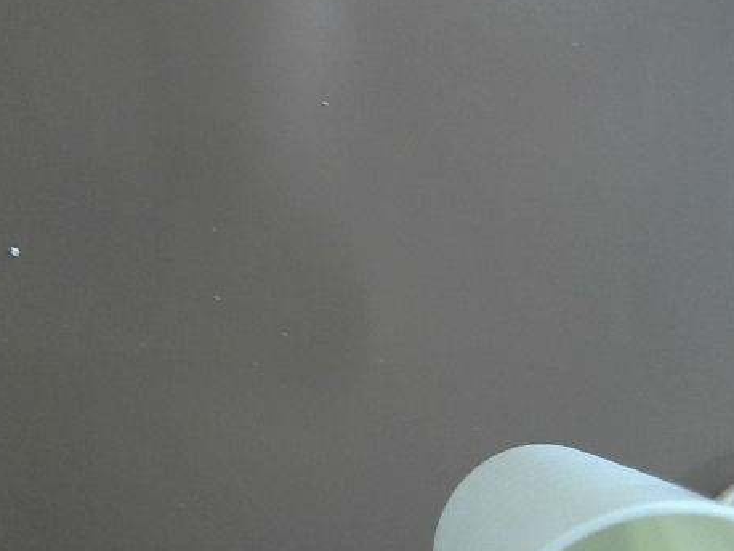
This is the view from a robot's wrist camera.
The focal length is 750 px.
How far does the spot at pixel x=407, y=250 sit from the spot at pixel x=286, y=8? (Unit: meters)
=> Approximately 0.118 meters.
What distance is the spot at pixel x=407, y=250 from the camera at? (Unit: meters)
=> Approximately 0.314 meters.
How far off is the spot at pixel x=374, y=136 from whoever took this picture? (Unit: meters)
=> Approximately 0.318 meters.
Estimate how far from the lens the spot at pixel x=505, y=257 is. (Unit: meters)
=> Approximately 0.317 meters.
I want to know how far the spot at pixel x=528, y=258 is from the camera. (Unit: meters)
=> Approximately 0.317 meters.
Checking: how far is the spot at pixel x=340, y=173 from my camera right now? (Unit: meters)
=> Approximately 0.316 meters.
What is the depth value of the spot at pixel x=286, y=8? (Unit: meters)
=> Approximately 0.321 meters.
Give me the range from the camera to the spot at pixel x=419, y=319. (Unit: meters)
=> Approximately 0.311 meters.
